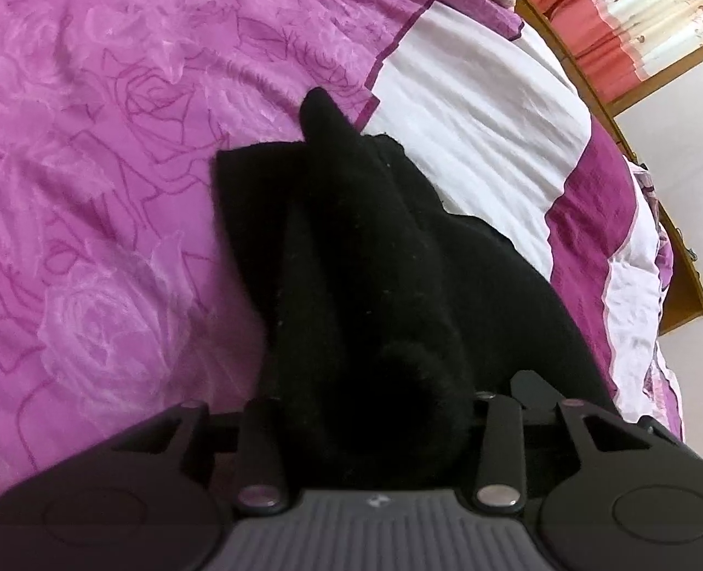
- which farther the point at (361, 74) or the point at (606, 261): The point at (606, 261).
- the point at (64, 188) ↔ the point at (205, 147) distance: 3.2 inches.
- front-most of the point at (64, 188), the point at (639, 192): The point at (64, 188).
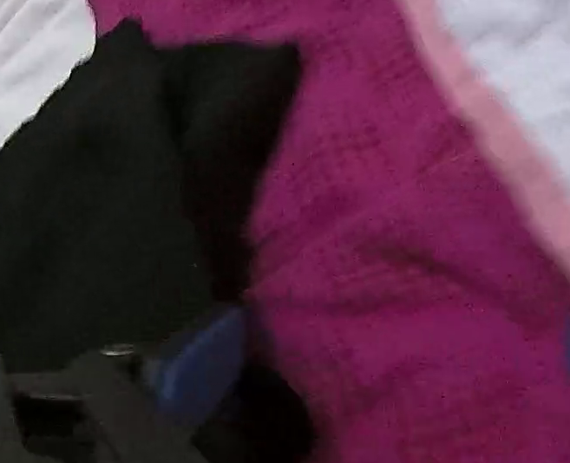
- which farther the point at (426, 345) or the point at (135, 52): The point at (135, 52).
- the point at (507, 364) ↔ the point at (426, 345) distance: 1.0 inches.
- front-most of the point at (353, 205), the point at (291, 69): The point at (353, 205).
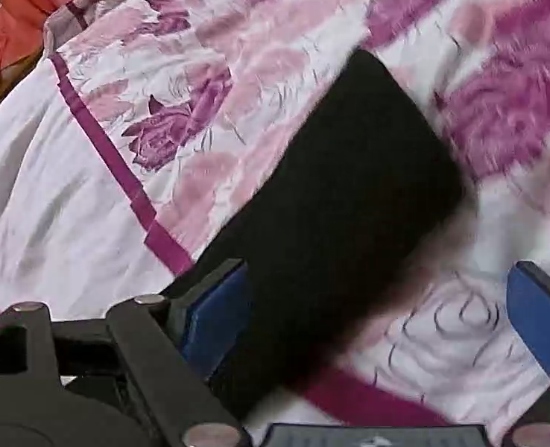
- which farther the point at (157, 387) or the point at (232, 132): The point at (232, 132).
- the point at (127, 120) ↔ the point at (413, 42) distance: 13.8 inches.
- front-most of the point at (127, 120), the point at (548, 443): The point at (548, 443).
